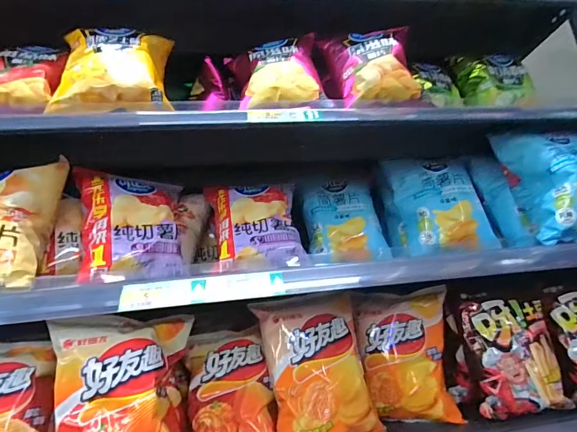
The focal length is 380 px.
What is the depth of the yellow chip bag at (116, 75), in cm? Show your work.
Opposite edges: (44, 109), (173, 109)
Real size ≈ 18.7 cm
Size in pixels = 173 - 44 = 129 px
Depth = focal length · real size / size in pixels = 380 · 18.7 / 129 = 55.1 cm
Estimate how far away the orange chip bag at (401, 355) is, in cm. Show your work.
Opposite edges: (399, 294), (417, 421)
Real size ≈ 21.1 cm
Size in pixels = √((417 - 399)² + (421 - 294)²) = 128 px
Depth = focal length · real size / size in pixels = 380 · 21.1 / 128 = 62.6 cm
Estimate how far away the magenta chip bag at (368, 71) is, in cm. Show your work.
Opposite edges: (316, 44), (407, 32)
Real size ≈ 15.1 cm
Size in pixels = √((407 - 316)² + (44 - 32)²) = 92 px
Depth = focal length · real size / size in pixels = 380 · 15.1 / 92 = 62.4 cm
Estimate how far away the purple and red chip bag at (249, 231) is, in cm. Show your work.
Opposite edges: (204, 189), (306, 259)
Real size ≈ 20.4 cm
Size in pixels = √((306 - 204)² + (259 - 189)²) = 124 px
Depth = focal length · real size / size in pixels = 380 · 20.4 / 124 = 62.5 cm
